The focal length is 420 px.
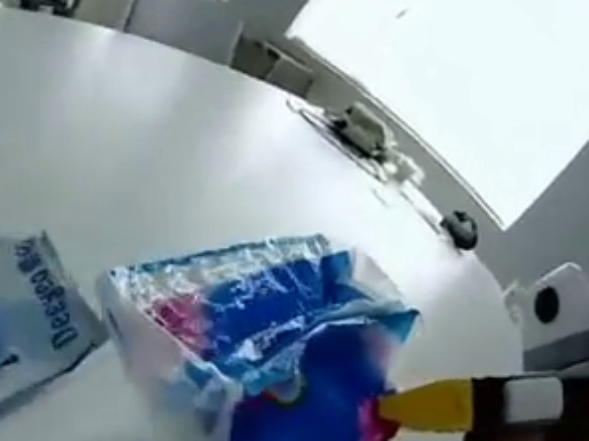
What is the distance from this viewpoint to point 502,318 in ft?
3.535

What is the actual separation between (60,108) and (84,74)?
0.503 feet

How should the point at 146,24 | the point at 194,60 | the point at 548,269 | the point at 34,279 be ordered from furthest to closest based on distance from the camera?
the point at 548,269 > the point at 146,24 > the point at 194,60 > the point at 34,279

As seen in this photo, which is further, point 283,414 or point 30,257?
point 30,257

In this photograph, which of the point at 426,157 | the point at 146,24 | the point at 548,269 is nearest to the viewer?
the point at 146,24

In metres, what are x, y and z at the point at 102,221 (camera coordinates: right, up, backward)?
(-0.153, 0.003, -0.316)

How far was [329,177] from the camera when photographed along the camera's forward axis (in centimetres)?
85.6

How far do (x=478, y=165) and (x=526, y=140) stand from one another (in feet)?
0.993

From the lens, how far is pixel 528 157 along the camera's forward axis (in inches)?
73.70

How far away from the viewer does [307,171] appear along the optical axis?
78.4cm

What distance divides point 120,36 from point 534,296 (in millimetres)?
911

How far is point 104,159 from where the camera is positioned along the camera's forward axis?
0.391 m

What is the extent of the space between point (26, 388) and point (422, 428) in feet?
0.644

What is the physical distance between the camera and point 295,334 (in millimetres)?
155

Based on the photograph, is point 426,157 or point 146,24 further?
point 426,157

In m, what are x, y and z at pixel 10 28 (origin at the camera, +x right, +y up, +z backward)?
(-0.445, 0.363, -0.549)

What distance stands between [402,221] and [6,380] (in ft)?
3.111

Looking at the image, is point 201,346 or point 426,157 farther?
point 426,157

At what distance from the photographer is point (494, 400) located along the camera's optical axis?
0.568 ft

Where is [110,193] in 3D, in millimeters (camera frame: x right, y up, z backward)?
(-161, 29, -352)

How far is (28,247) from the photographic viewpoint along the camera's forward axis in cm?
22.8

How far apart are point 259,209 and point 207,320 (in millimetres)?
386

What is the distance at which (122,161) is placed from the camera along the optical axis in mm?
409
